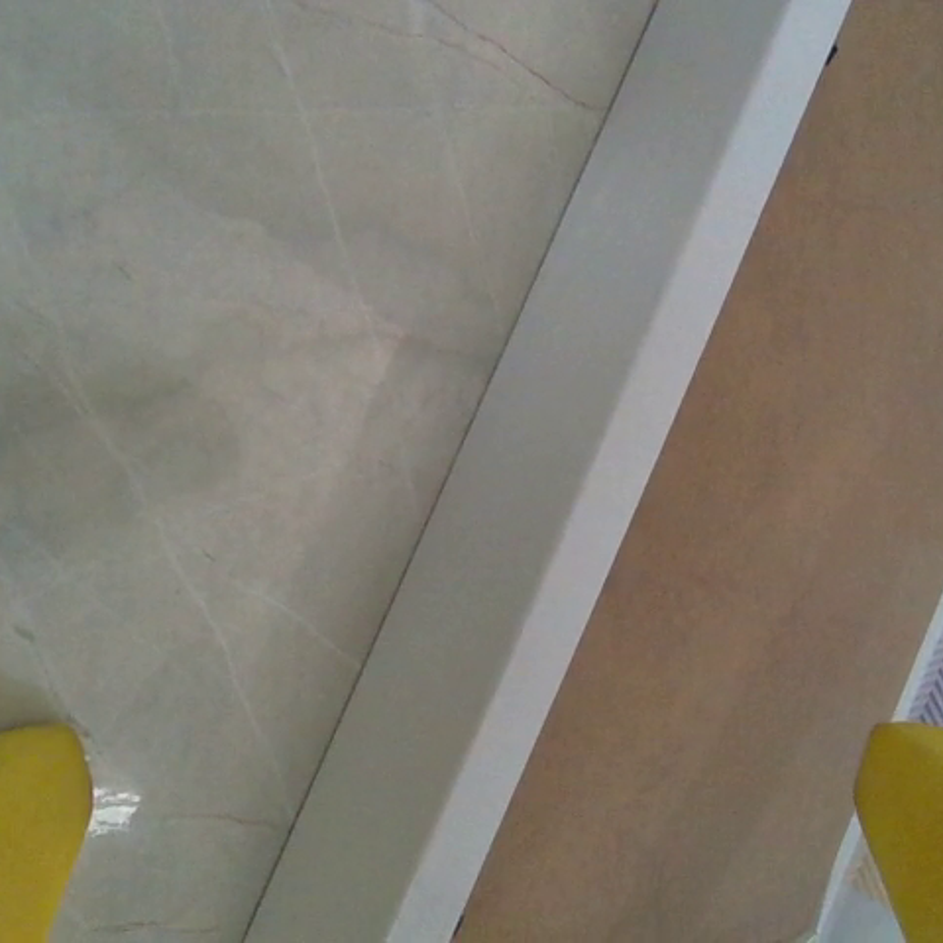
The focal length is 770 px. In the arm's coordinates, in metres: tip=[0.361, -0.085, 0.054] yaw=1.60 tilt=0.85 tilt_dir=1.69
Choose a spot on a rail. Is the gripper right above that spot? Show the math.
Rail: at (598, 450)
Spot straight below the gripper: (290, 651)
Offset right in the picture ≈ 0.037 m
Offset up in the picture ≈ 0.028 m
Picture right, in the arm's axes = (cos(yaw), sin(yaw)) = (cos(1.60), sin(1.60)) = (-0.029, 1.000)
Picture up, in the arm's axes = (-sin(yaw), cos(yaw)) = (-1.000, -0.029)
Move = offset right × picture right + offset up × picture up = 0.037 × (-0.029, 1.000) + 0.028 × (-1.000, -0.029) = (-0.029, 0.036) m
New position = tip + move = (0.361, -0.085) + (-0.029, 0.036) = (0.332, -0.049) m
Distance to move = √((-0.029)² + 0.036²) = 0.046 m
Lined up (within 0.02 m)? 0.046 ≥ 0.02, so no
